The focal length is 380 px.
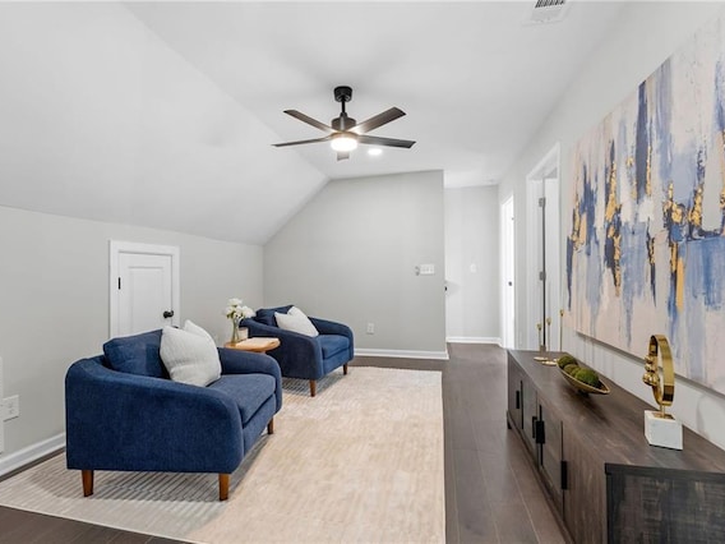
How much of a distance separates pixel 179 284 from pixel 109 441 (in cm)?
226

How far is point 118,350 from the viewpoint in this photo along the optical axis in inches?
82.6

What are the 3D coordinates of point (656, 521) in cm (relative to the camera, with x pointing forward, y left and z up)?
(123, -93, -79)

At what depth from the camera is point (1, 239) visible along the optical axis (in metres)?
2.25

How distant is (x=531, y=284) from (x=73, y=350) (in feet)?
13.6

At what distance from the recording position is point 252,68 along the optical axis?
8.39ft

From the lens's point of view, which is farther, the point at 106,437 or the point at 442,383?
the point at 442,383

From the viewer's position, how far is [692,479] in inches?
47.3

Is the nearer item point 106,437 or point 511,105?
point 106,437

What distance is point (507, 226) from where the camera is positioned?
574cm

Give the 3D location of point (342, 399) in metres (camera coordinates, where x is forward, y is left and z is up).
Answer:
(3.54, 0.19, -1.20)

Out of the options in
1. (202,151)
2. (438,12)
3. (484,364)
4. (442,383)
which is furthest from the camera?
(484,364)

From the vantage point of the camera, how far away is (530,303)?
4015 mm

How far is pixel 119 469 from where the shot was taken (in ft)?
6.18

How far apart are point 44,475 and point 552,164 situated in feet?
14.5

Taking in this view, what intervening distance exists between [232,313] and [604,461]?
301cm

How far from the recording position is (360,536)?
5.55 ft

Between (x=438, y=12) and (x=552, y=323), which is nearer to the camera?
(x=438, y=12)

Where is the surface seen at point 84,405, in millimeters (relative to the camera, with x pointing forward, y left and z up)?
(1875, 1429, -685)

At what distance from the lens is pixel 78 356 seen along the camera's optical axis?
273 centimetres

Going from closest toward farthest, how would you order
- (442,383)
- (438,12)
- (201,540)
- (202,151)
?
(201,540) < (438,12) < (202,151) < (442,383)

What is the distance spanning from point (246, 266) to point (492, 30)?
4236 millimetres

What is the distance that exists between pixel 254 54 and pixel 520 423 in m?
3.03
